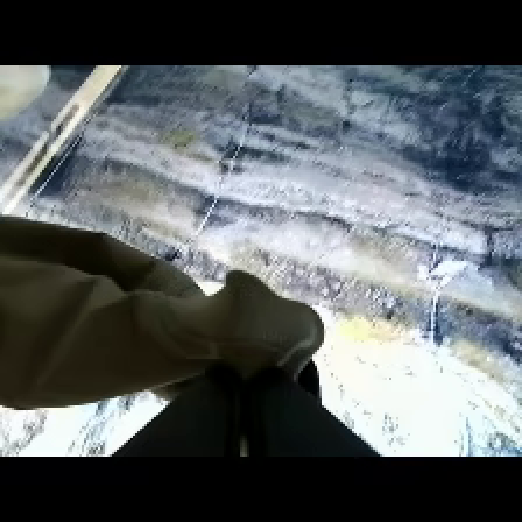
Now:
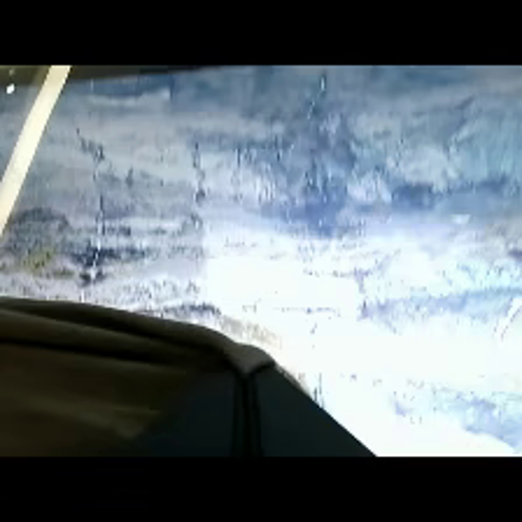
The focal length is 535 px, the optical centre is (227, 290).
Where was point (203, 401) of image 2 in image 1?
on the gripper
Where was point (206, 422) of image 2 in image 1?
on the gripper
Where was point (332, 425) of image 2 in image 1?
on the gripper
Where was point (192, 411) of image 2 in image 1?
on the gripper
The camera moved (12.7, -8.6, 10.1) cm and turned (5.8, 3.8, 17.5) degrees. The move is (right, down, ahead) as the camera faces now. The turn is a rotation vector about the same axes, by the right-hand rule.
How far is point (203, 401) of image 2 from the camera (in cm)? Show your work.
Same point in image 1: it moves with the camera, so can't triangulate
Estimated depth ≈ 12.6 cm
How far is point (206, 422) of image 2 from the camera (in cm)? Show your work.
Same point in image 1: it moves with the camera, so can't triangulate
Estimated depth ≈ 11.5 cm
